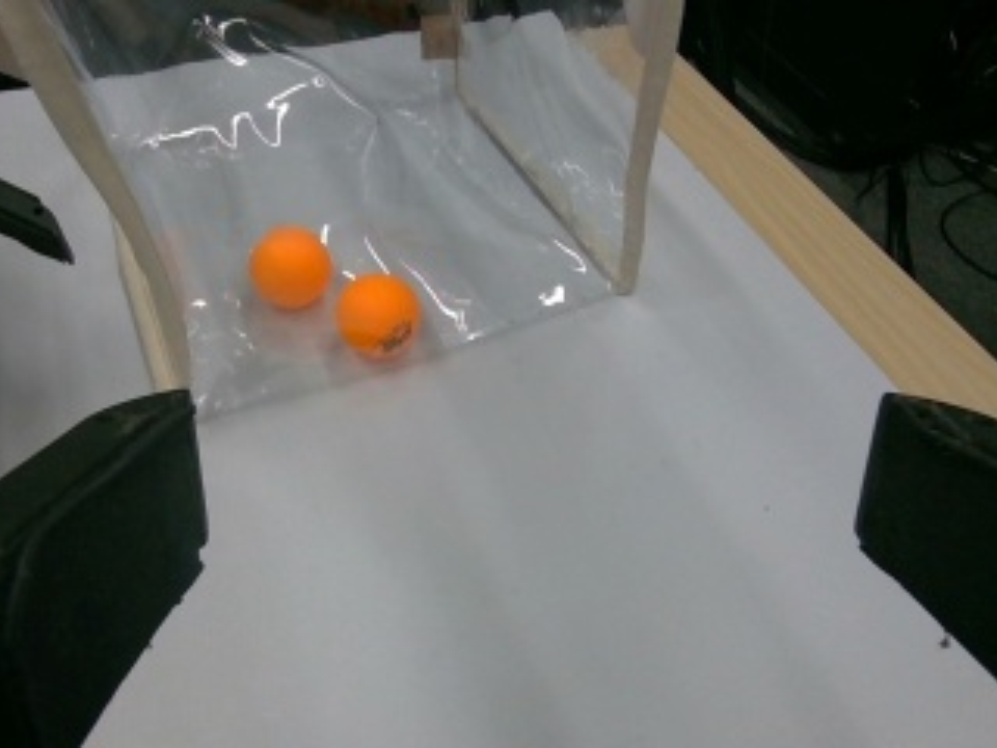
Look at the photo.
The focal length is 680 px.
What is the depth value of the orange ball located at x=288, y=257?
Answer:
33.3 centimetres
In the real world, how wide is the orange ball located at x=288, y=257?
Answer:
4.0 centimetres
